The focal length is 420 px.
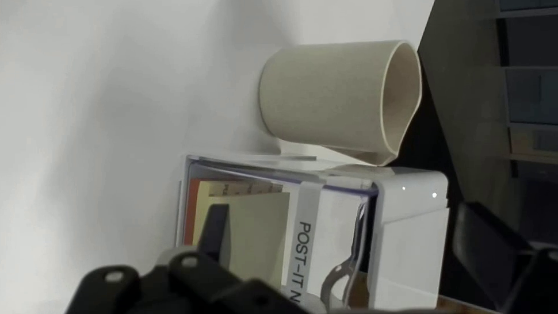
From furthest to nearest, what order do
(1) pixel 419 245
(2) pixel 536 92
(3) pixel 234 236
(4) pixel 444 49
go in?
(2) pixel 536 92 → (4) pixel 444 49 → (3) pixel 234 236 → (1) pixel 419 245

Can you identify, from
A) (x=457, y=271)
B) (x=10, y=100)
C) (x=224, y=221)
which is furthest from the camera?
(x=457, y=271)

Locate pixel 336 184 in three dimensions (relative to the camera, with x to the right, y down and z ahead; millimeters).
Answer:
(28, 14, 206)

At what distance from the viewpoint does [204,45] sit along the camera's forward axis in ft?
0.907

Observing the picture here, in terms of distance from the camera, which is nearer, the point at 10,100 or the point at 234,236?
the point at 10,100

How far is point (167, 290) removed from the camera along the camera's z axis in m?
0.110

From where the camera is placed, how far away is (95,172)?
0.224 m

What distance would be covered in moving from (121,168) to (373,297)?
151 mm

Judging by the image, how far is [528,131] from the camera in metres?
4.947

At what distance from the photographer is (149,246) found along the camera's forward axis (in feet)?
0.854

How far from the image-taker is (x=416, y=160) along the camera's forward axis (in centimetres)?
294.3

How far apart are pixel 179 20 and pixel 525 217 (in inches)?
225.33

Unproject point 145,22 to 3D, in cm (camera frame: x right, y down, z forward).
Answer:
(-7.6, -7.6, 23.8)

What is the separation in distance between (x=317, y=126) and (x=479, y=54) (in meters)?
4.269

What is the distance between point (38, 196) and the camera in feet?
0.658

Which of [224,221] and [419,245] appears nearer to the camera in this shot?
[224,221]

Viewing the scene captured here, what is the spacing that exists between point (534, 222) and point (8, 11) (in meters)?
5.789

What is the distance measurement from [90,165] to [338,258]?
5.41 inches

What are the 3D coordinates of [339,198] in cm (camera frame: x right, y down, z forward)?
(2.9, 2.0, 20.5)

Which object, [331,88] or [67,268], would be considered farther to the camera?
[331,88]

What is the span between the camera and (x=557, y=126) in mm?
4757

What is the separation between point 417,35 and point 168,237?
1.597 ft

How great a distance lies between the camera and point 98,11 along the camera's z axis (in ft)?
0.701
